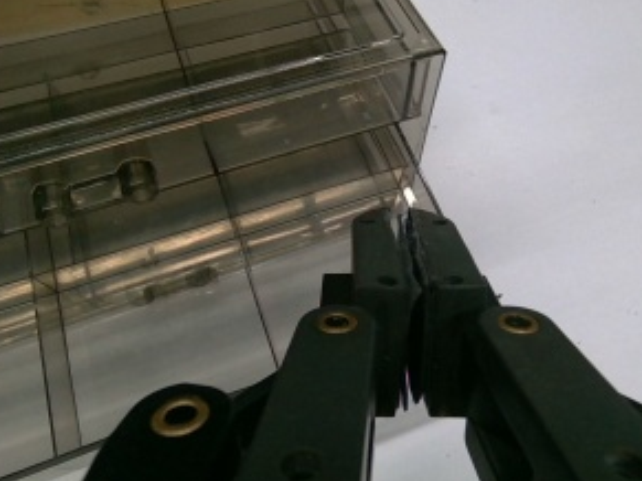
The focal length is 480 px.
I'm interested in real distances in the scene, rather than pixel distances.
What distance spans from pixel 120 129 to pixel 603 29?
30.3cm

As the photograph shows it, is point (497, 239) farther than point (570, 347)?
Yes

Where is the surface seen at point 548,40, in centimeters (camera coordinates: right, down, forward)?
(14.4, -12.6, 29.1)

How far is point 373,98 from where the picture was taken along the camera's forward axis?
16.3 centimetres

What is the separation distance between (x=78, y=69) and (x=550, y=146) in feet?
0.755

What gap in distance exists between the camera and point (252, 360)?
8.41 inches

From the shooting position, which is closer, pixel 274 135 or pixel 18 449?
pixel 274 135

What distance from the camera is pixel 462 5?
30.6 cm

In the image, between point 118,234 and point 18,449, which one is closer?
point 18,449

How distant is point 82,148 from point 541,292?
0.640 feet

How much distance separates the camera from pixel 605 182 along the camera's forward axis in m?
0.244

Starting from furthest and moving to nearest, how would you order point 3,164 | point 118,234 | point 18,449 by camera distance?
point 118,234
point 18,449
point 3,164

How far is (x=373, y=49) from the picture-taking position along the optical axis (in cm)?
15.2

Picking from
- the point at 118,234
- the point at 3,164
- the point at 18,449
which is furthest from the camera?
the point at 118,234

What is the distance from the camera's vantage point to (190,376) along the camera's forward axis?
0.697 feet

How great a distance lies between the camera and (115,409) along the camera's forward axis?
20.8 centimetres

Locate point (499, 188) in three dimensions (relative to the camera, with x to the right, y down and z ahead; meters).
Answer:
(0.094, -0.027, 0.243)

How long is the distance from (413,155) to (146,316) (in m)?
0.139

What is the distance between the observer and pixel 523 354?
0.215ft

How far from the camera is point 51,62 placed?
20.2cm

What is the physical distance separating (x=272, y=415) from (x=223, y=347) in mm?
165

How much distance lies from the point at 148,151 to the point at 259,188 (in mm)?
99

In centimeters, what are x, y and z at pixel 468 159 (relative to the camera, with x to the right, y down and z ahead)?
(8.0, -4.3, 25.2)
